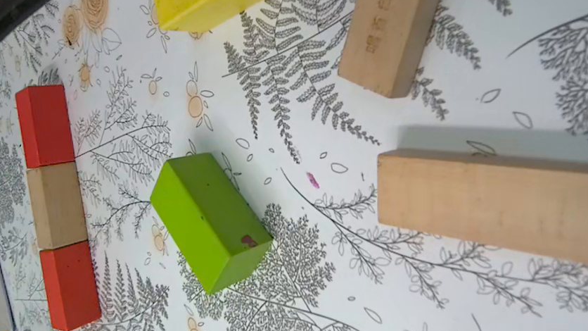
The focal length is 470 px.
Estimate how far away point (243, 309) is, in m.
0.26
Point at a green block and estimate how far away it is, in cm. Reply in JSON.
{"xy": [218, 232], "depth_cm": 22.6}
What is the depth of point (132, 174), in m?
0.33
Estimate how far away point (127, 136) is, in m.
0.33
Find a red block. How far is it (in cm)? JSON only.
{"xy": [44, 121], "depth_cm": 37.2}
